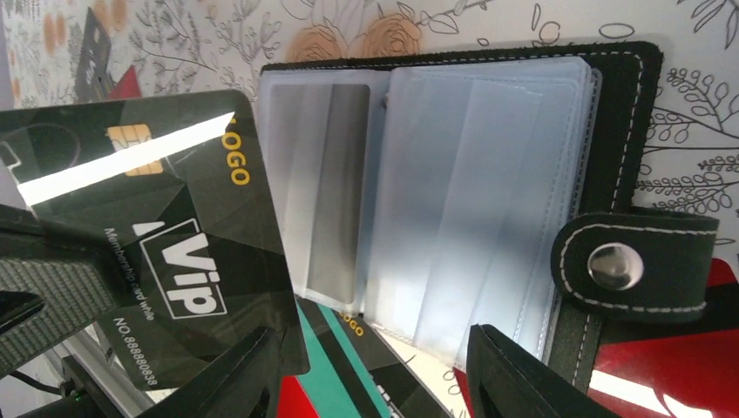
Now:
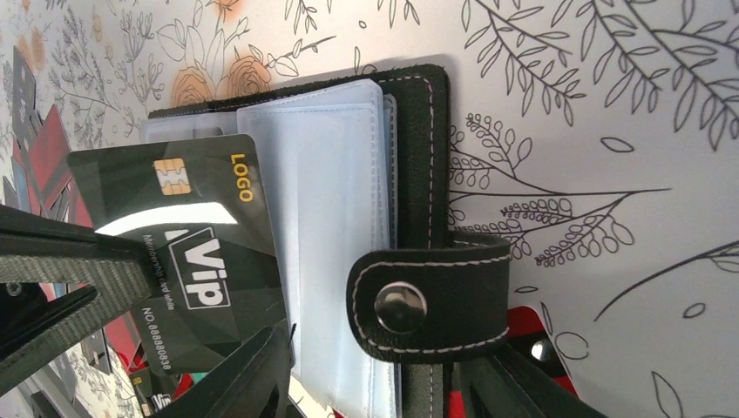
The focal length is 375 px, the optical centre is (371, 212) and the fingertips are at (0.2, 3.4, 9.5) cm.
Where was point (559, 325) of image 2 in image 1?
out of view
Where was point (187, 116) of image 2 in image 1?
[322, 70]
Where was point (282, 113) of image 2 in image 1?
[456, 78]
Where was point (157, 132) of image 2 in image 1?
[284, 85]
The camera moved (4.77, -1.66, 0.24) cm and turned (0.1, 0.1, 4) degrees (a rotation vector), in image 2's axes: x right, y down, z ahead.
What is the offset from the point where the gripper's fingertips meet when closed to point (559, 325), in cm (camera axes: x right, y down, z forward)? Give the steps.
Same point in image 1: out of view, so can't triangulate
Depth by eye ~ 8.3 cm
Right of the camera = (x - centre x) * depth / focal length = (559 - 371) * 8.3 / 375 = 4.2 cm
Down from the camera = (y - centre y) * depth / focal length = (325 - 212) * 8.3 / 375 = 2.5 cm
Offset = (right, down, depth) - fingertips = (4.2, 2.5, 8.3) - (0.2, 3.4, 9.5) = (4.0, -0.9, -1.2) cm
Between the fingers? maybe
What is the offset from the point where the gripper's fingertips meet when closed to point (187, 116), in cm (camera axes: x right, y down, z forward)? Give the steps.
Same point in image 1: (322, 70)
Lens distortion: small
Without the rotation = (322, 70) rotated by (-0.1, -0.1, -4) degrees = (312, 74)
Disparity in x = 312 - 187 = 125 px
Pixels from centre = 312 - 371 = -59 px
Depth = (focal length * move right - pixels from centre * move ahead) / disparity = (375 * 4.77 - (-59) * 0.24) / 125 = (1788.75 - (-14.16)) / 125 = 1802.91 / 125 = 14.4 cm
Right of the camera = (x - centre x) * depth / focal length = (187 - 371) * 14.4 / 375 = -7.1 cm
Down from the camera = (y - centre y) * depth / focal length = (116 - 212) * 14.4 / 375 = -3.7 cm
Offset = (right, down, depth) - fingertips = (-7.1, -3.7, 14.4) - (0.2, 3.4, 9.5) = (-7.3, -7.1, 4.9) cm
Between the fingers? no
